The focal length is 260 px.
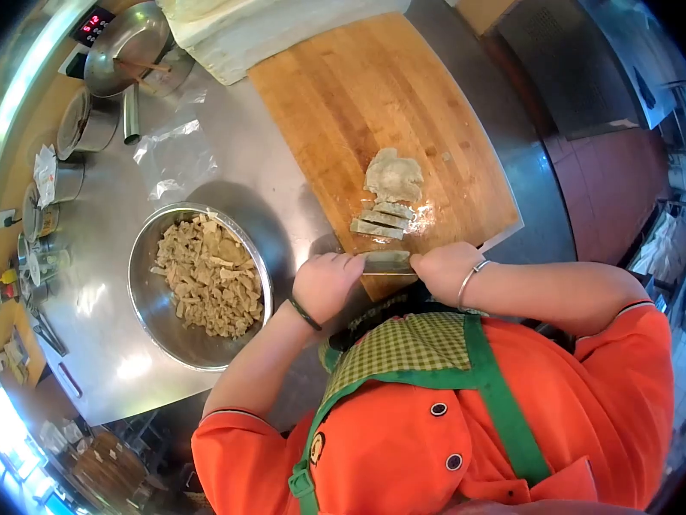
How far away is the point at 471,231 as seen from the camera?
1.377ft

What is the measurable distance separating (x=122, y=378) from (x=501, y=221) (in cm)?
257.9

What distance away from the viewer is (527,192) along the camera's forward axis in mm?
1283

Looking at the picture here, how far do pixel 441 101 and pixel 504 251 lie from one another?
56.02 inches

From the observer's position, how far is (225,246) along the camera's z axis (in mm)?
387

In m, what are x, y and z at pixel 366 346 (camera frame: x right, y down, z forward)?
(0.026, 0.095, 0.269)

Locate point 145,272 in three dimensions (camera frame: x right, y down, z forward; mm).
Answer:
(-359, 24, 380)

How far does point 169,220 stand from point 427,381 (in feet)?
1.455

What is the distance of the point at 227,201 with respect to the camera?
1.435ft

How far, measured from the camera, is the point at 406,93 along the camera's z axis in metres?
0.377

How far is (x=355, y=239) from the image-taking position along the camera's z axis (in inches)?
16.65

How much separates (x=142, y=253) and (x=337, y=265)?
361mm

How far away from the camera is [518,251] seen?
1.424 metres

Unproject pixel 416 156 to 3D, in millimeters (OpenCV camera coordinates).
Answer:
(120, -165, 398)

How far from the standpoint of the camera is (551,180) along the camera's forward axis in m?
1.177

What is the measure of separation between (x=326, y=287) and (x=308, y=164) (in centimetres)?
19.9

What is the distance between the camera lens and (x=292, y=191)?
65.5 cm

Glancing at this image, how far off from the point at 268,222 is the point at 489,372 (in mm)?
430
